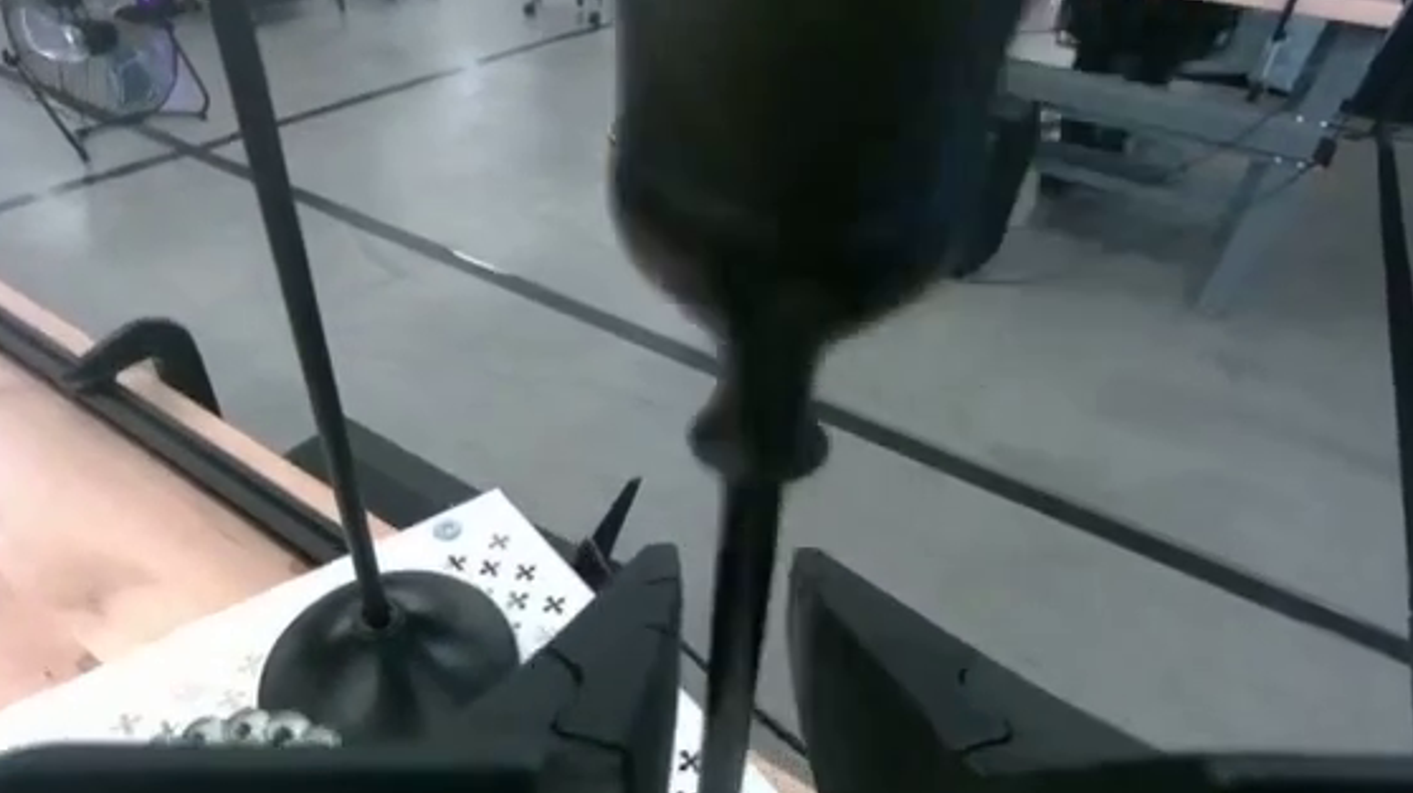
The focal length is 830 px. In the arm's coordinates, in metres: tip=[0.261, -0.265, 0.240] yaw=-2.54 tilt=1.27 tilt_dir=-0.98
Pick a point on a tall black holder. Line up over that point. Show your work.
Tall black holder: pixel (393, 649)
Where the gripper would land: below the picture
Offset right in the picture: about -0.073 m
Offset up in the picture: about 0.058 m
Picture right, in the arm's axes = (cos(yaw), sin(yaw)) = (cos(-2.54), sin(-2.54)) = (-0.824, -0.566)
Picture up, in the arm's axes = (-sin(yaw), cos(yaw)) = (0.566, -0.824)
Move = offset right * picture right + offset up * picture up = -0.073 * (-0.824, -0.566) + 0.058 * (0.566, -0.824) = (0.093, -0.006) m
New position = tip + move = (0.261, -0.265) + (0.093, -0.006) = (0.354, -0.271) m
Length of the move = sqrt(0.093^2 + (-0.006)^2) = 0.093 m
Lined up already (within 0.02 m)? 0.093 >= 0.02, so no
